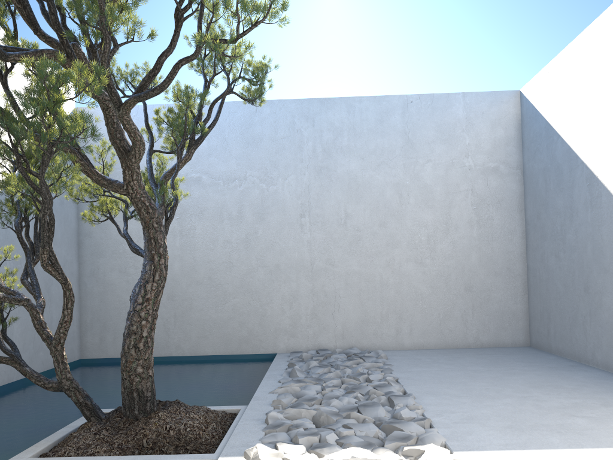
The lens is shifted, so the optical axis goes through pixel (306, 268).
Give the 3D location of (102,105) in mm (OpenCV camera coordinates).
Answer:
(-1018, -810, 2637)

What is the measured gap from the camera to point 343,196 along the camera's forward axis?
5726 millimetres

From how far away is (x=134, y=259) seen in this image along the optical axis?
5770 millimetres

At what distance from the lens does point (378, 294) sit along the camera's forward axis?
5699 mm

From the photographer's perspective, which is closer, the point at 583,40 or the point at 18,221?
the point at 18,221

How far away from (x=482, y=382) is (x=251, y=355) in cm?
264

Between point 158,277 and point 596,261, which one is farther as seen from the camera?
point 596,261

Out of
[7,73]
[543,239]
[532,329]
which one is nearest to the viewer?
[7,73]

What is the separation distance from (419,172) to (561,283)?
6.01ft

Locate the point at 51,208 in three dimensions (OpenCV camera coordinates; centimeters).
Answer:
(-117, -28, 242)

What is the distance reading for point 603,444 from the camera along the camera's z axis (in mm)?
2415

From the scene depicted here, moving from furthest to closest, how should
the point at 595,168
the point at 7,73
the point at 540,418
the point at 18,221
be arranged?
the point at 595,168 → the point at 18,221 → the point at 540,418 → the point at 7,73

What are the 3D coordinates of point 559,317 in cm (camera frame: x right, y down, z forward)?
(236, 45, 494)

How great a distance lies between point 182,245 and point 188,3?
12.9 feet

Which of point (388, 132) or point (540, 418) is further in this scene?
point (388, 132)

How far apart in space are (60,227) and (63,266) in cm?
39

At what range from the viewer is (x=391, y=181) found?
18.8ft

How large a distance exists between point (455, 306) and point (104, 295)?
12.5 feet

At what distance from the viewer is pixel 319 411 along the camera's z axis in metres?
3.01

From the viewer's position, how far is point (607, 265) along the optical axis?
13.4 feet

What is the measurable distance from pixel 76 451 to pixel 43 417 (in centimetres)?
106

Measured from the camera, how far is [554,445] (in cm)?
242

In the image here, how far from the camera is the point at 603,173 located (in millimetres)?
4109
